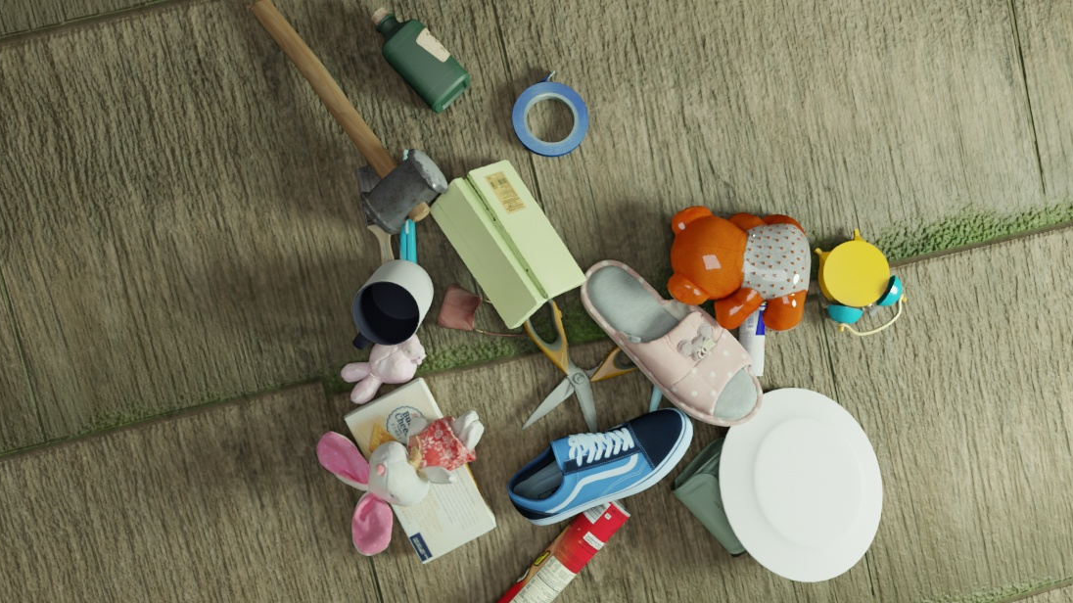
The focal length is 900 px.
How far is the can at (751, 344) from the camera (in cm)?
114.8
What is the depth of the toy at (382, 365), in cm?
110.8
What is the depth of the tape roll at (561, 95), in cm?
112.0
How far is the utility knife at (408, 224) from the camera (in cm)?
111.6
